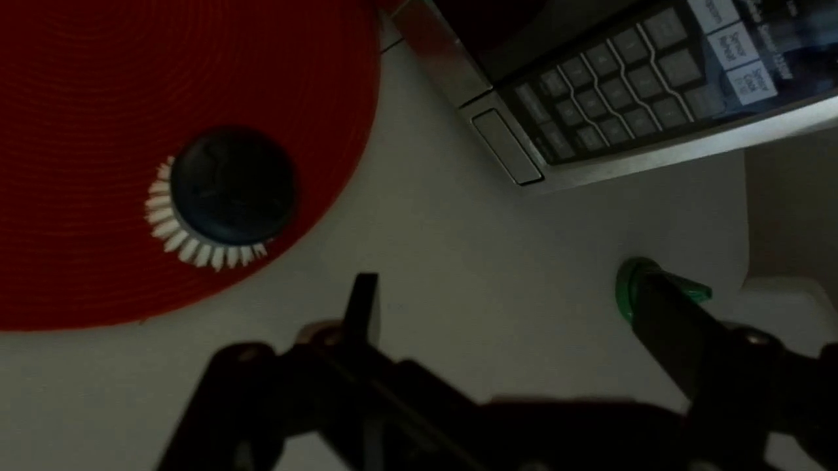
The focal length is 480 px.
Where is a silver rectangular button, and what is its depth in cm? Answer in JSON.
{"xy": [490, 125], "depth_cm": 34.3}
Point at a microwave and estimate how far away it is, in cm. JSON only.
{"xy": [603, 89], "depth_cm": 26.9}
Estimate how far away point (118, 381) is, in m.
0.251
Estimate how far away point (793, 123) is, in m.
0.225
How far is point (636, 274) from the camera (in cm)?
45.2
